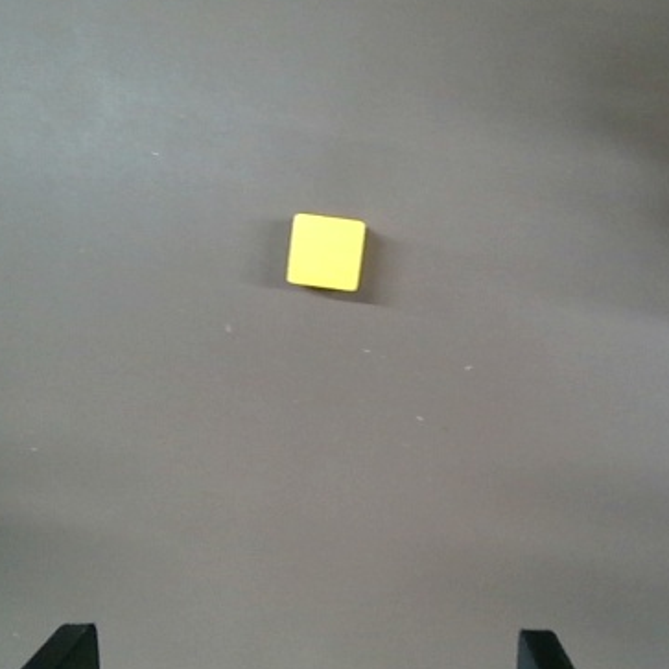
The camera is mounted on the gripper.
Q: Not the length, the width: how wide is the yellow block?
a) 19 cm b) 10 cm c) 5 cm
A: c)
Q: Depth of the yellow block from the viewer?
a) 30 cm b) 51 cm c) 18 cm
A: b)
